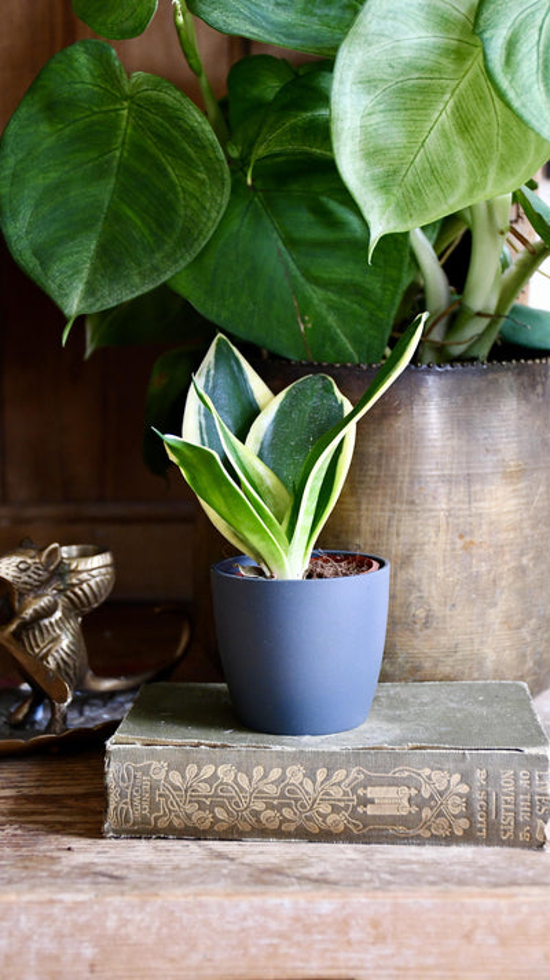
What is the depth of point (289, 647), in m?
0.743
